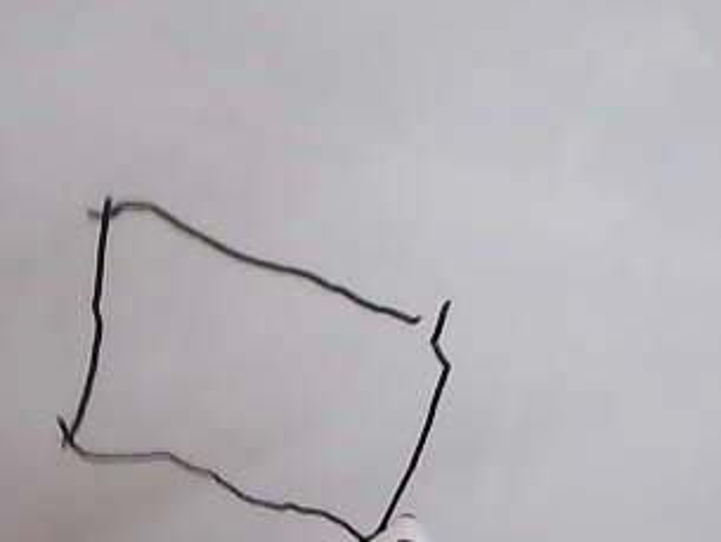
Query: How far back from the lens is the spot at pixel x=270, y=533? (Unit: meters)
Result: approximately 0.336 m
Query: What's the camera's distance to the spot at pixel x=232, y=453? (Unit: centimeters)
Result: approximately 32.7 cm
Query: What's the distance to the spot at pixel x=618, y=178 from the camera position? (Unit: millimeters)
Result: approximately 252 mm
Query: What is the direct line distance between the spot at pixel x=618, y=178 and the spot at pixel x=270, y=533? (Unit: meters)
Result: approximately 0.160 m
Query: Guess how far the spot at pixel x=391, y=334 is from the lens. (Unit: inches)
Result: approximately 11.5 in
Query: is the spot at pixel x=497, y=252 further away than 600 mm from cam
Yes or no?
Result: no
